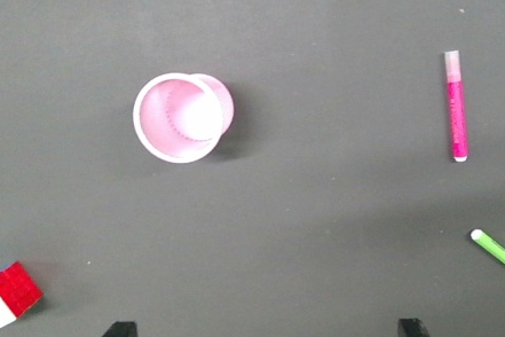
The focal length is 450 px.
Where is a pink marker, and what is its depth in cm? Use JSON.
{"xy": [456, 95], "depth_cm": 52.6}
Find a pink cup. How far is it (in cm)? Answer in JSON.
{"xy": [183, 112], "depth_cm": 53.6}
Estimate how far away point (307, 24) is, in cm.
51.6
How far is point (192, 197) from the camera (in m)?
0.571
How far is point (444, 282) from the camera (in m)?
0.598
